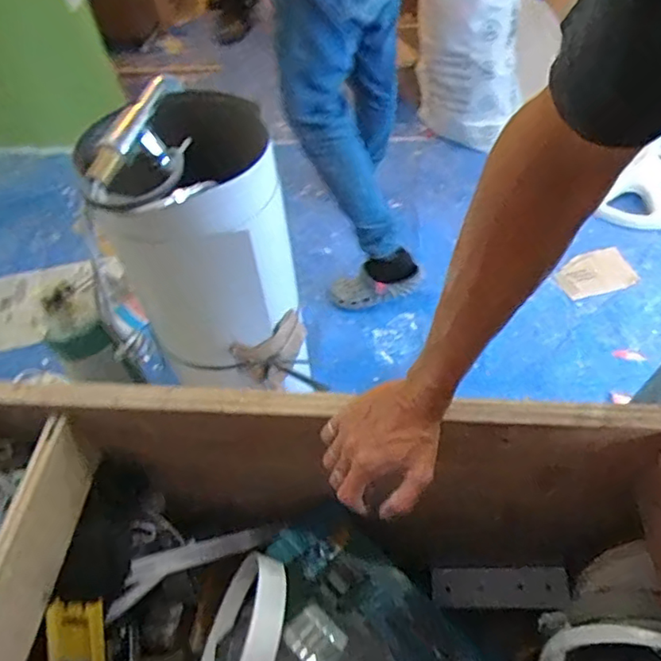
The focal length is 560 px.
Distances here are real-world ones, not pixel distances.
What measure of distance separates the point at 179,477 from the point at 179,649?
229 millimetres

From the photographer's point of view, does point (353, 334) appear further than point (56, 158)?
No

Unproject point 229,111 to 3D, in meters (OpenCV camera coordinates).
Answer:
(-0.179, -0.391, 1.005)

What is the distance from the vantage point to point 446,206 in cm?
181.6

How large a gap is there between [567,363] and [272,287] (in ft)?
2.79

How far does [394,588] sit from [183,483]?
0.30 m

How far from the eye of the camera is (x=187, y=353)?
3.579 feet

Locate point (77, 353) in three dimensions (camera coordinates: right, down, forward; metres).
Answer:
(-0.518, 0.048, 1.152)

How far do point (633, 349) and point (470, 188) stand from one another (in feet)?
2.45

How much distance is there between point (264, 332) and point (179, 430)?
0.34 m

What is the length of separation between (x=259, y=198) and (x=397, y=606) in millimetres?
592

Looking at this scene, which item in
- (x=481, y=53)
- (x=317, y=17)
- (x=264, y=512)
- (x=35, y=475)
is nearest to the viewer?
(x=35, y=475)

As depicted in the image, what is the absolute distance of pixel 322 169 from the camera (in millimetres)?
1387

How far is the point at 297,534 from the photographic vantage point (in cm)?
66.6

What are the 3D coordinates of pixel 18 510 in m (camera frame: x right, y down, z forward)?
(-0.310, 0.179, 0.561)

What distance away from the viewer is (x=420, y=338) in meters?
1.55

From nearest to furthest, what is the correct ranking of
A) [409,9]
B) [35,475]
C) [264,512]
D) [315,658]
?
[315,658] < [35,475] < [264,512] < [409,9]

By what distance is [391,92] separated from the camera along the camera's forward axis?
159.8 centimetres

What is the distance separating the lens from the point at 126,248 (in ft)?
3.14

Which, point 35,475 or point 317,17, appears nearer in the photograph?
point 35,475

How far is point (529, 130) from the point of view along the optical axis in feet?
1.13

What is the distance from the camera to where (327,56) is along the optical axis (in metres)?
1.27

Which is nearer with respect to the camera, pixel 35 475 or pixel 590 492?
pixel 35 475
